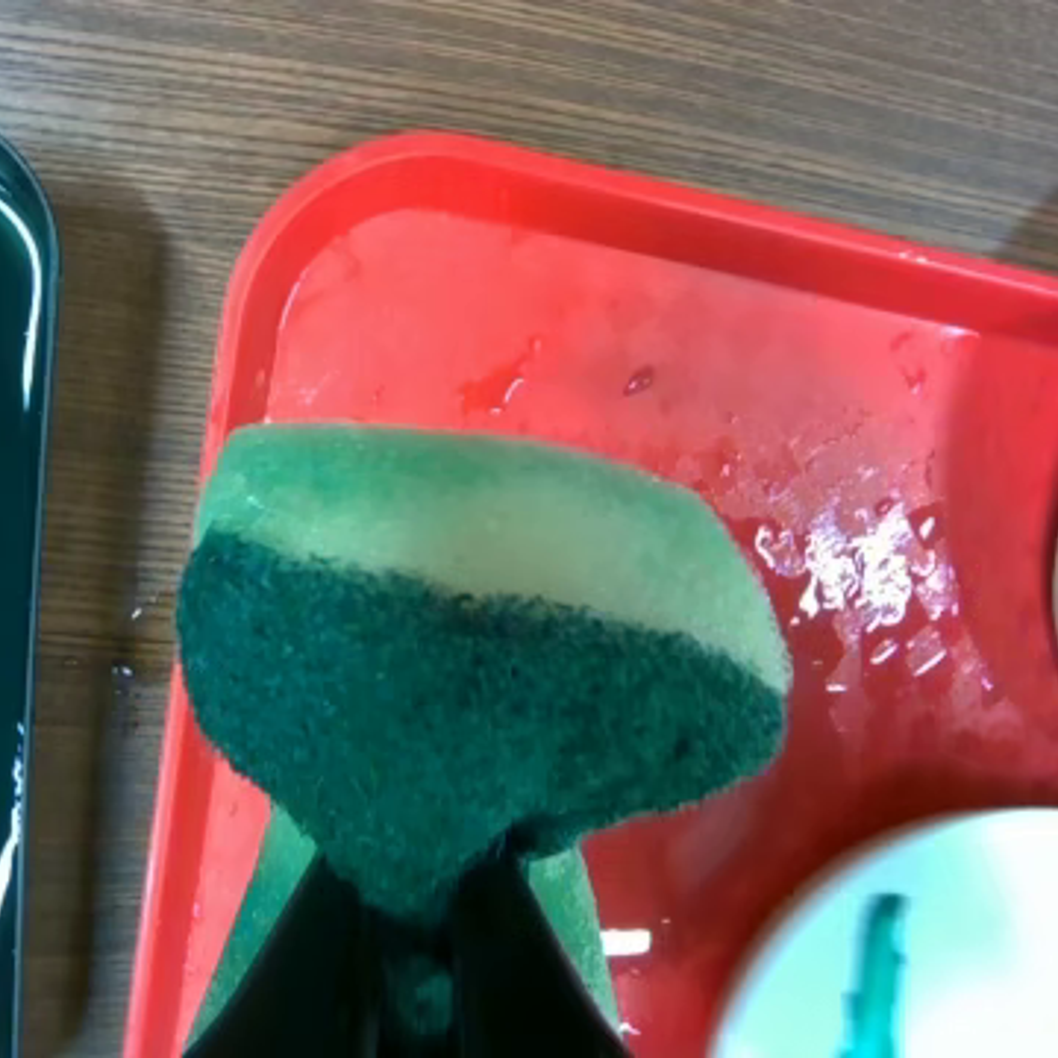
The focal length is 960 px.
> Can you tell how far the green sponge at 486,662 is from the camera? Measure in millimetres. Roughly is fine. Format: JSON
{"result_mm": 73}
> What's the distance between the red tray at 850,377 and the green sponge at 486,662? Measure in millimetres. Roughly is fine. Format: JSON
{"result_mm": 219}
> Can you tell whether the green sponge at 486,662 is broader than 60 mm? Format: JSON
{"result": false}
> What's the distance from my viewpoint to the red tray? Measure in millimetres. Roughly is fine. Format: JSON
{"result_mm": 255}
